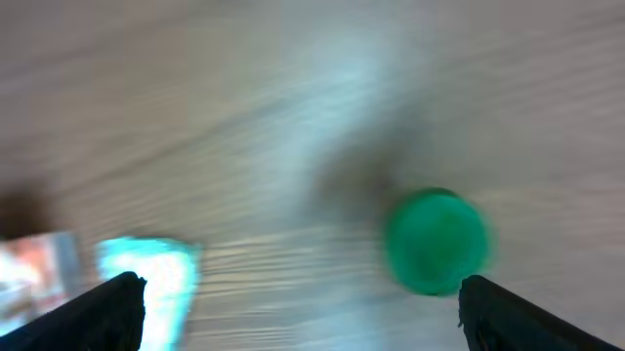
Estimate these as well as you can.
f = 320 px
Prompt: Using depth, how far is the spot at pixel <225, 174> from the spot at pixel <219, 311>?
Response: I'd say 13.6 cm.

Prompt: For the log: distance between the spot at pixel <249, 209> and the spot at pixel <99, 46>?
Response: 20.2 cm or so.

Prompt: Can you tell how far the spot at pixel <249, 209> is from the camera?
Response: It's 28.9 cm away.

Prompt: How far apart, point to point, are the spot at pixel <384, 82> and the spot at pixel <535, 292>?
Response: Straight line: 22.2 cm.

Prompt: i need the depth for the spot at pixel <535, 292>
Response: I'd estimate 26.9 cm.

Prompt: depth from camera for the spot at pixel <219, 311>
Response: Close to 30.7 cm.

